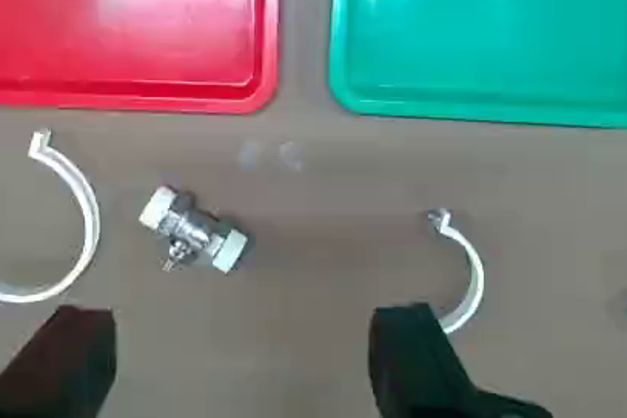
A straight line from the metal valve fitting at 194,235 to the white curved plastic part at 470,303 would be 29 centimetres long.
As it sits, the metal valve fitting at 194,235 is 5 centimetres tall.
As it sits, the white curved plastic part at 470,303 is 2 centimetres tall.
